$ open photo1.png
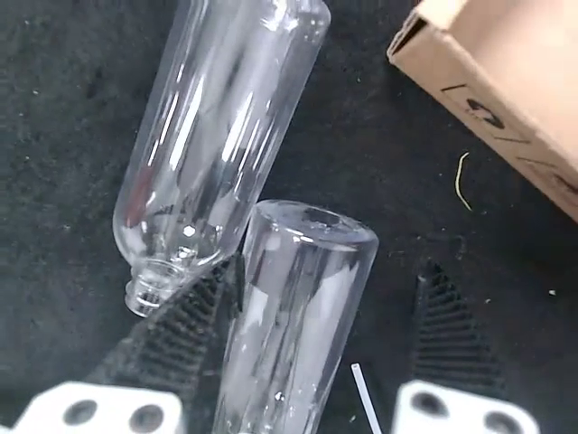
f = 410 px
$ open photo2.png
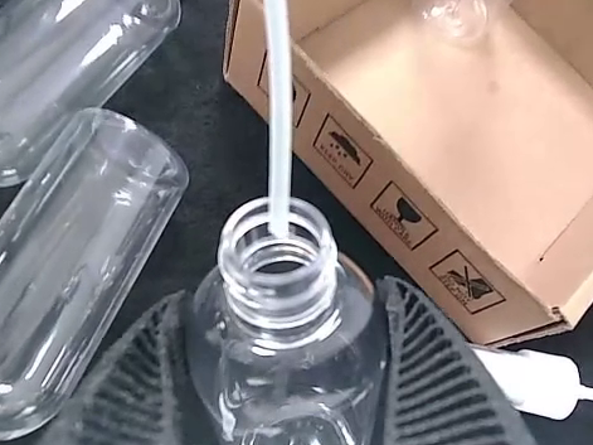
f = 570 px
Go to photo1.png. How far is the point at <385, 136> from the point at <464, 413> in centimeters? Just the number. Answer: 9.5
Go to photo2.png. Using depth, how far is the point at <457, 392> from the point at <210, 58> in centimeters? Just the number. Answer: 18.6
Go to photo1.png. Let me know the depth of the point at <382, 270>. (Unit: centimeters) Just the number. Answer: 15.7
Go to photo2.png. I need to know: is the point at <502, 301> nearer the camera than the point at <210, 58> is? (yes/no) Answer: yes
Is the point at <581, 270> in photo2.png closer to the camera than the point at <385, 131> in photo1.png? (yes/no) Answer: no
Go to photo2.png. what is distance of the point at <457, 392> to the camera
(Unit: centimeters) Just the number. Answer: 9.7
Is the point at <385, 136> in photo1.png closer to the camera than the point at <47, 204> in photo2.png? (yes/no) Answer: yes
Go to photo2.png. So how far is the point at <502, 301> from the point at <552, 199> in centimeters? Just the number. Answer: 8.5
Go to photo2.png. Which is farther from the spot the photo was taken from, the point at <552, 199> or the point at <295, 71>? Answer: point at <552, 199>
